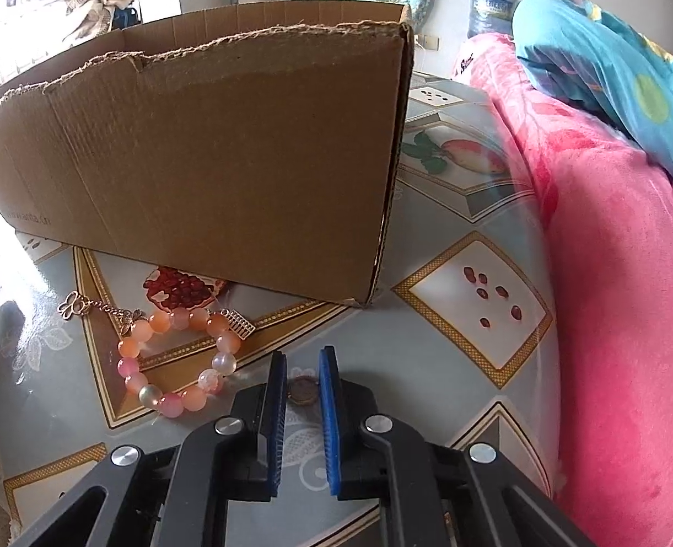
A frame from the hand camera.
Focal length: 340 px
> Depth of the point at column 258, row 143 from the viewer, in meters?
roughly 0.098 meters
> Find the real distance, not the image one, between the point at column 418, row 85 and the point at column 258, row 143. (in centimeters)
roughly 35.7 centimeters
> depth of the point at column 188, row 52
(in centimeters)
roughly 7.6 centimeters
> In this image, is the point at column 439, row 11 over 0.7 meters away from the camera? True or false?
true
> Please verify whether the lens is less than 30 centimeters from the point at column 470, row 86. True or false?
false
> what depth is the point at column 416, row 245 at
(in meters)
roughly 0.176 meters
